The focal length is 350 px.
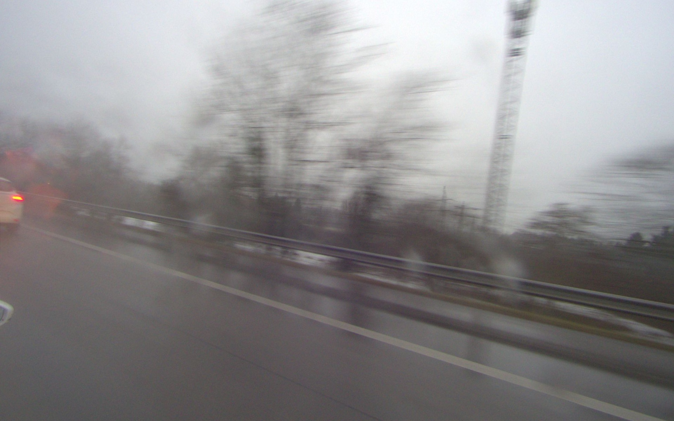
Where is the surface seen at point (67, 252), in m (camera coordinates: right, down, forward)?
(-6.18, 0.71, 7.90)

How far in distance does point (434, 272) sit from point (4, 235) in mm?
10676

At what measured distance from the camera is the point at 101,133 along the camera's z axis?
3293 cm

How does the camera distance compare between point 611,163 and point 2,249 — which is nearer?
point 2,249

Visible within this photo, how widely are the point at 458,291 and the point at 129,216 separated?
48.5 ft

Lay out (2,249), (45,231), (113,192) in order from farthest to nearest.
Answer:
(113,192)
(45,231)
(2,249)

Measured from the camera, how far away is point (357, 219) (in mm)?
14802

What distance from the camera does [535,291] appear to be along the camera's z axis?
7.59 meters

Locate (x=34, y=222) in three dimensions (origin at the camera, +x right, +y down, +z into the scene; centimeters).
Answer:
(-793, 7, 904)

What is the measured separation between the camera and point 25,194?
879cm

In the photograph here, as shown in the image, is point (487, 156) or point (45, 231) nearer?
point (45, 231)

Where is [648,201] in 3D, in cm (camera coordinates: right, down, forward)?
(984, -57, 1100)

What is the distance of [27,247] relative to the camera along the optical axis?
8.85 m

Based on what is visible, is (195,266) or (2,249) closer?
(2,249)

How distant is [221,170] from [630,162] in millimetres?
17336

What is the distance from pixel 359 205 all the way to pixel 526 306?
730cm

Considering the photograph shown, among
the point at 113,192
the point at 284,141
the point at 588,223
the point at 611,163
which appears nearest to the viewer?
the point at 588,223

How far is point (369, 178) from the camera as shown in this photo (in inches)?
587

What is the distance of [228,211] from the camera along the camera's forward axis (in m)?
18.2

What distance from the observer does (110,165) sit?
105 feet

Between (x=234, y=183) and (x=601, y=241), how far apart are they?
17051 mm

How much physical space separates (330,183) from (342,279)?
8.58 m

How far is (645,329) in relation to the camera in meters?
9.85
